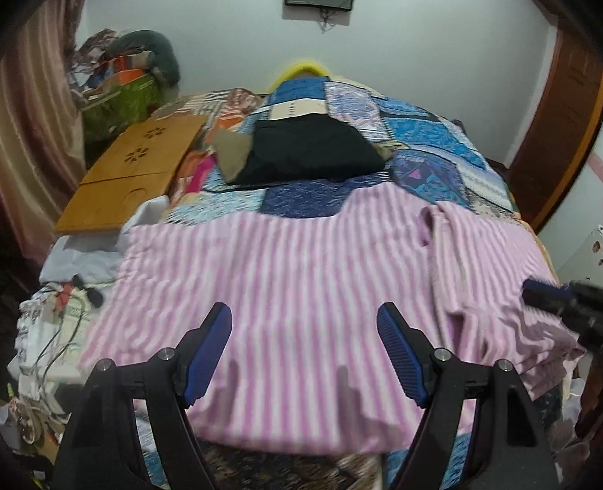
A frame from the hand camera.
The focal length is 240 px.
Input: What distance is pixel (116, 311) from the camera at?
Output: The camera is separated from pixel (116, 311) by 163 mm.
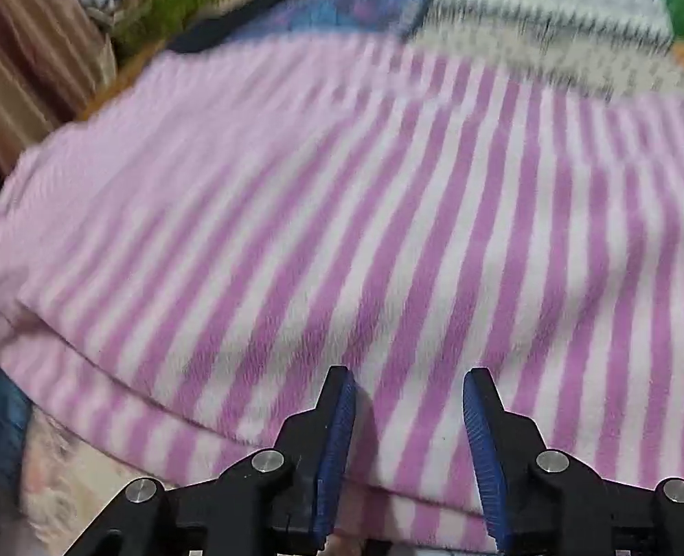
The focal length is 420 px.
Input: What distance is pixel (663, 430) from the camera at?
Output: The camera is separated from pixel (663, 430) by 89 mm.
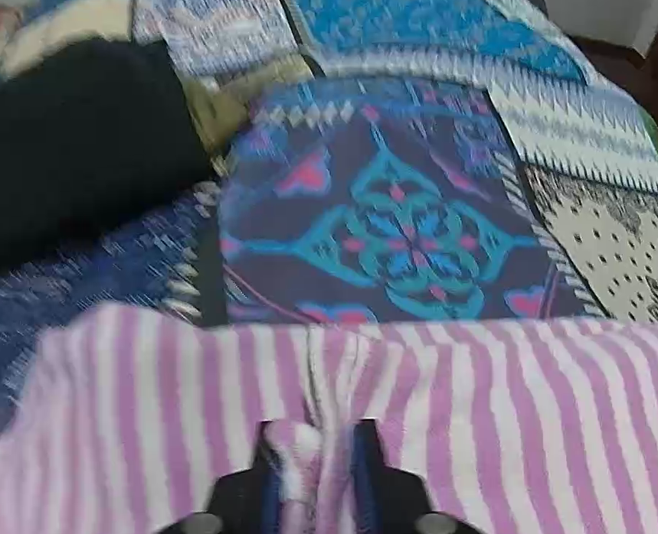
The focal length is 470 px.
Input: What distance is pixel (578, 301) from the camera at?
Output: The camera is separated from pixel (578, 301) by 224 mm.
